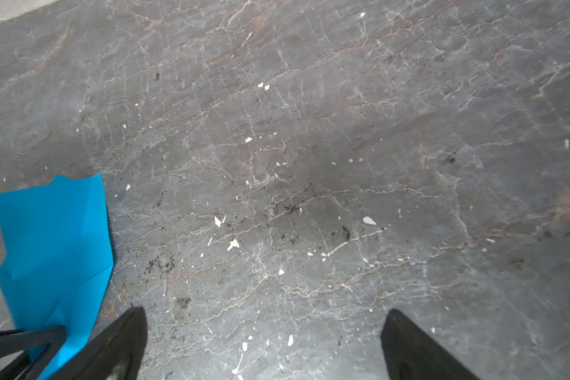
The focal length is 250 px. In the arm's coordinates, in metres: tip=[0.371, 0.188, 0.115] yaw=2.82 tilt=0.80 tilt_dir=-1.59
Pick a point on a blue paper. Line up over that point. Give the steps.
Blue paper: at (55, 270)
Spot straight below the gripper: (302, 288)
Gap right in the picture ≈ -0.238 m
Gap up in the picture ≈ 0.010 m
Picture right, in the arm's axes = (cos(yaw), sin(yaw)) = (cos(2.82), sin(2.82)) = (-0.949, 0.316)
Picture up, in the arm's axes = (-sin(yaw), cos(yaw)) = (-0.316, -0.949)
Move = gap right · picture right + gap up · picture up = -0.238 · (-0.949, 0.316) + 0.010 · (-0.316, -0.949) = (0.223, -0.085) m
New position = tip + move = (0.371, 0.188) + (0.223, -0.085) = (0.594, 0.103) m
Length of the move = √(0.223² + (-0.085)²) = 0.239 m
Lined up before the move (within 0.02 m)? 0.239 ≥ 0.02, so no
